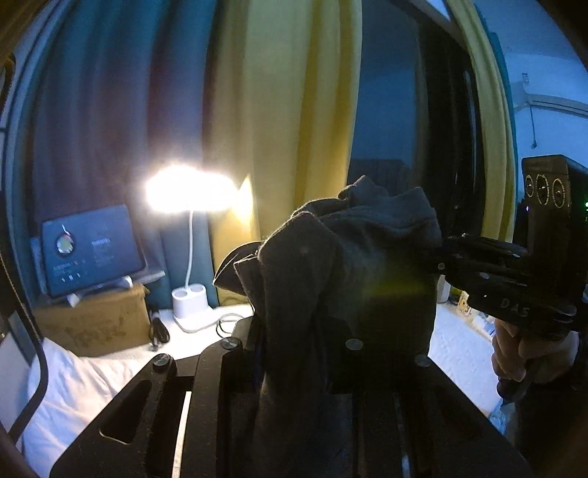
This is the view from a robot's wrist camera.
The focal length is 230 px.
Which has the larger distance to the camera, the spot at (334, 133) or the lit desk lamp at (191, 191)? The spot at (334, 133).
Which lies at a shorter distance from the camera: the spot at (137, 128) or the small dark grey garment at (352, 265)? The small dark grey garment at (352, 265).
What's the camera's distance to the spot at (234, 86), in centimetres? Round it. 36 centimetres.
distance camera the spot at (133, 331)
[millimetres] 354 millimetres.
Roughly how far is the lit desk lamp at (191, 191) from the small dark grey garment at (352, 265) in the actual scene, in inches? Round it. 14 inches.
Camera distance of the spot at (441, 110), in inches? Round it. 34 inches.
